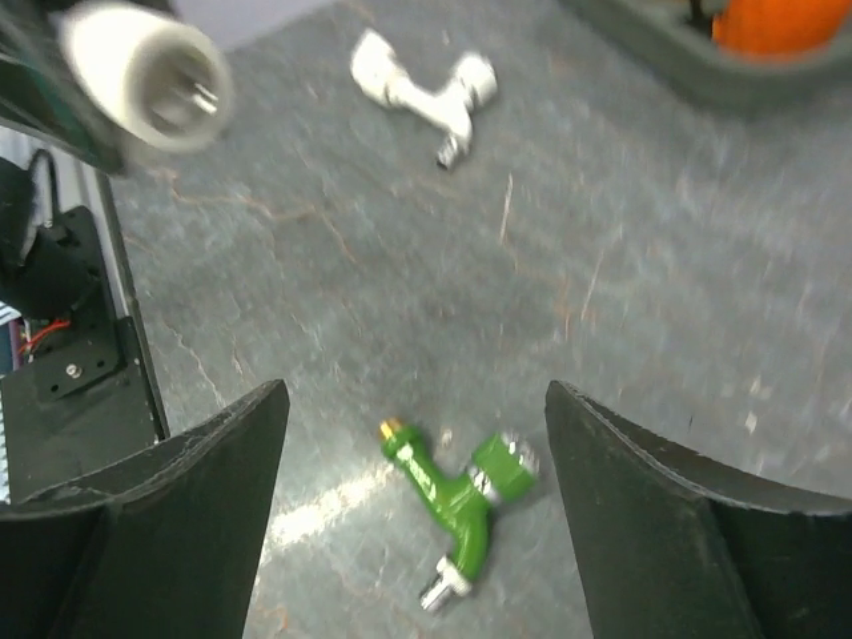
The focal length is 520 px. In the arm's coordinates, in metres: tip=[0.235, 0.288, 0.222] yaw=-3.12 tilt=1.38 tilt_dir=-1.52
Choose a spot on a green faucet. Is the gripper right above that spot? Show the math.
Green faucet: at (501, 473)
Going straight down, the gripper lands at: (465, 507)
Offset right in the image ≈ 0.022 m
Offset up in the image ≈ 0.016 m
Image right, in the arm's axes = (cos(yaw), sin(yaw)) = (cos(-3.12), sin(-3.12)) = (-1.000, -0.022)
Image up, in the arm's axes = (-sin(yaw), cos(yaw)) = (0.022, -1.000)
Move = offset right × image right + offset up × image up = 0.022 × (-1.000, -0.022) + 0.016 × (0.022, -1.000) = (-0.022, -0.016) m
New position = tip + move = (0.235, 0.288) + (-0.022, -0.016) = (0.213, 0.272) m
Length of the move = √((-0.022)² + (-0.016)²) = 0.027 m
Lined up (within 0.02 m)? 0.027 ≥ 0.02, so no
